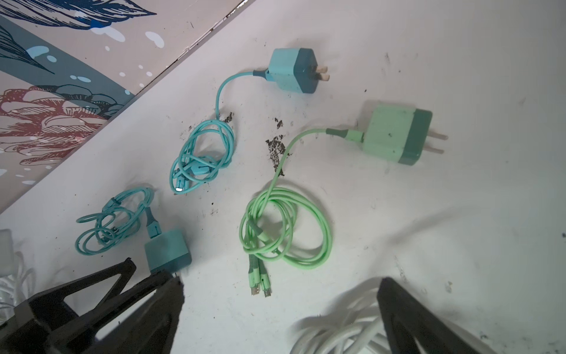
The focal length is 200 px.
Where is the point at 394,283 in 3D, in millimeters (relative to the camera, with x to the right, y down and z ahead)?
(50, 45, 87)

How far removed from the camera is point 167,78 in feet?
1.092

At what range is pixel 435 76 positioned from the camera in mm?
188

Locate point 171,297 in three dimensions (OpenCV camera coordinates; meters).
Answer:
(-0.047, 0.049, 0.085)

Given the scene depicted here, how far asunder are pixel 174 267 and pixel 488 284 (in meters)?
0.293

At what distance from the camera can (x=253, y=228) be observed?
21.0 centimetres

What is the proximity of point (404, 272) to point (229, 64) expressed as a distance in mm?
313

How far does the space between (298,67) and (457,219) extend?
7.41 inches

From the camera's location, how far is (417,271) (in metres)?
0.167

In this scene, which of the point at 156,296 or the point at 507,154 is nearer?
the point at 156,296

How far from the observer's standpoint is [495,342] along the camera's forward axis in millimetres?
143

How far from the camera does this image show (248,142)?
0.824ft

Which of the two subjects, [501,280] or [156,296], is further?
[501,280]

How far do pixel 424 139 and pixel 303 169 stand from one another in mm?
110

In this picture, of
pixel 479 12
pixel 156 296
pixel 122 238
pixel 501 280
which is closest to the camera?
pixel 156 296

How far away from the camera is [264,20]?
0.910ft

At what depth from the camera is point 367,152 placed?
18.7cm

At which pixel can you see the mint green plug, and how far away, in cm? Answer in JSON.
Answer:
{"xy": [398, 138], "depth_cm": 16.5}
